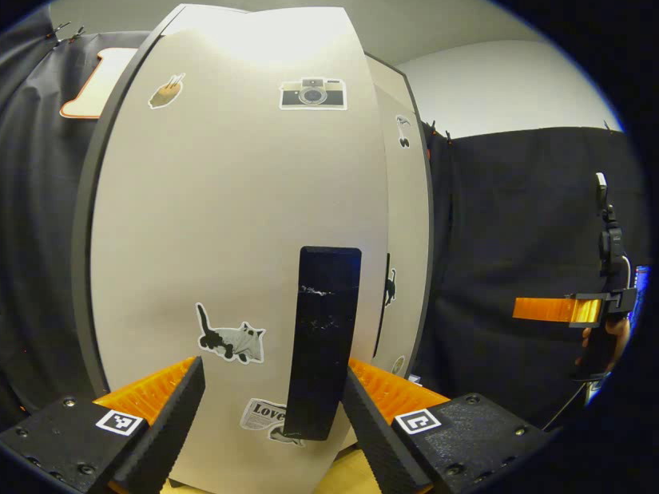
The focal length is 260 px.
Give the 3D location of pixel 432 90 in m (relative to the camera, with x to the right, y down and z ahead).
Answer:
(0.803, -1.195, 1.357)

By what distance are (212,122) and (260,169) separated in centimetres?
6.0

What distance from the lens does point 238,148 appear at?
14.9 cm

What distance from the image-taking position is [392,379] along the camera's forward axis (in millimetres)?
112

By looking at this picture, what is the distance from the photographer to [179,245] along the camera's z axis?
0.146 meters

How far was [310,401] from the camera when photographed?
0.431ft

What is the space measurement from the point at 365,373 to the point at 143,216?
0.615 ft

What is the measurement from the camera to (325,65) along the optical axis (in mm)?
152

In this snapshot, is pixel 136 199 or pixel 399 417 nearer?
pixel 399 417

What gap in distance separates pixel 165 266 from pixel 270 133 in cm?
12.4

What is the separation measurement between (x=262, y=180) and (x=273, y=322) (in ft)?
0.325

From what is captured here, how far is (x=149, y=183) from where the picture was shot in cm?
14.6

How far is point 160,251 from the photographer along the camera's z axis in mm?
146

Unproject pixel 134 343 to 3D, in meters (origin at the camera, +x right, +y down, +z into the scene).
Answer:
(-0.147, 0.089, 0.143)

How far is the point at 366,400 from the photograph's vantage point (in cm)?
9.5

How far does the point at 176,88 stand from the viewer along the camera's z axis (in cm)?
14.9

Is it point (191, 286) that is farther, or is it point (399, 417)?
point (191, 286)

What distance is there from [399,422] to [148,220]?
197 millimetres

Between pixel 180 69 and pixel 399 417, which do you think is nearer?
pixel 399 417

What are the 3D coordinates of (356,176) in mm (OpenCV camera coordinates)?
(18, -48, 150)

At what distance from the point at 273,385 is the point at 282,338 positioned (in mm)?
40
